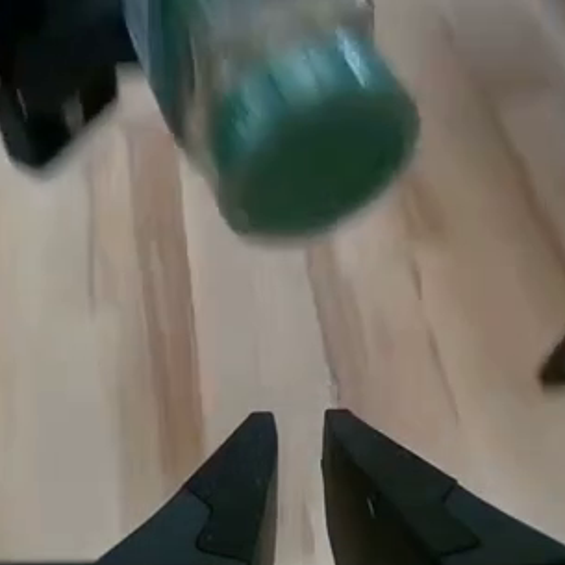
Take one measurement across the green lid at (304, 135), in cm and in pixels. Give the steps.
True size ≈ 3.2 cm
Edge pixels: (260, 63), (351, 212)
Size in the image = √((351 − 260)² + (212 − 63)²) = 175 px
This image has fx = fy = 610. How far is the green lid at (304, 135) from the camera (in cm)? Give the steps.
Distance = focal length × true size ÷ size in the image = 610 × 3.2 ÷ 175 = 11.2 cm
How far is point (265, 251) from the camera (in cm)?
36.1
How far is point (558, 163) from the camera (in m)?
0.38
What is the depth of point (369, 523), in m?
0.08
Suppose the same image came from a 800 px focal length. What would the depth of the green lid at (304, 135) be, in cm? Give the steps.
Distance = focal length × true size ÷ size in the image = 800 × 3.2 ÷ 175 = 14.6 cm
